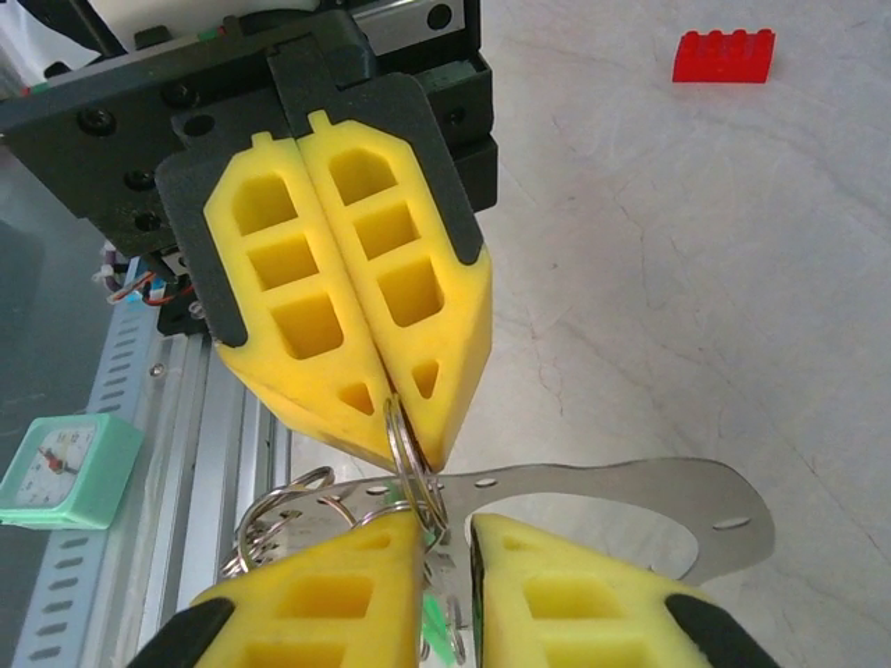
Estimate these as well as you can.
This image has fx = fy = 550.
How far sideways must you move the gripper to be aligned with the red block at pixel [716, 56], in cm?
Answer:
right by 19.8
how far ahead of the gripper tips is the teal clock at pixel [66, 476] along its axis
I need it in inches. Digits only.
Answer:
6.7
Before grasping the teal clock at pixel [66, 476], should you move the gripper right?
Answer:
Nope.
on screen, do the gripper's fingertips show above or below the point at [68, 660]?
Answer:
Above.
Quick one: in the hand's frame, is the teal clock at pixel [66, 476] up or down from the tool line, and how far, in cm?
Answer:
down by 13.4
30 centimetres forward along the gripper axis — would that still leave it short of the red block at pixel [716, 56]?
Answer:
Yep.
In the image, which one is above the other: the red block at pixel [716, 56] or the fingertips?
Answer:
The red block at pixel [716, 56].
